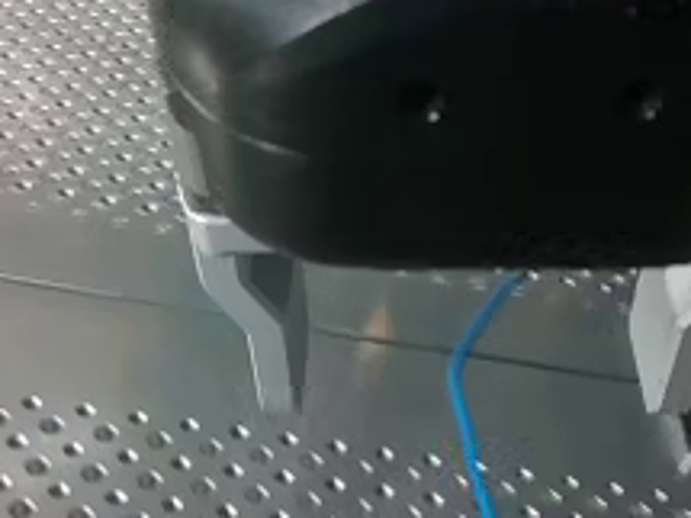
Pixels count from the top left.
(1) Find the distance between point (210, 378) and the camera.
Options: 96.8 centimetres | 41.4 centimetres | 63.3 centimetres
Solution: 41.4 centimetres
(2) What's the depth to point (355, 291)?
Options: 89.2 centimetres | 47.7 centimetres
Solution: 47.7 centimetres
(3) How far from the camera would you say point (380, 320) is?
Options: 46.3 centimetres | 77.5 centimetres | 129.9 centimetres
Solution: 46.3 centimetres
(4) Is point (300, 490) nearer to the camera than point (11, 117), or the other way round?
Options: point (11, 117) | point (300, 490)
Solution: point (300, 490)
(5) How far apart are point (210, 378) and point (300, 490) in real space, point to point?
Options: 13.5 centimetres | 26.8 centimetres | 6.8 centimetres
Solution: 6.8 centimetres
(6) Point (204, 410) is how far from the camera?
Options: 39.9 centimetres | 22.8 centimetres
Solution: 39.9 centimetres
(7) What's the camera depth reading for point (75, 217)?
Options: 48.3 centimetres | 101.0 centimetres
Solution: 48.3 centimetres
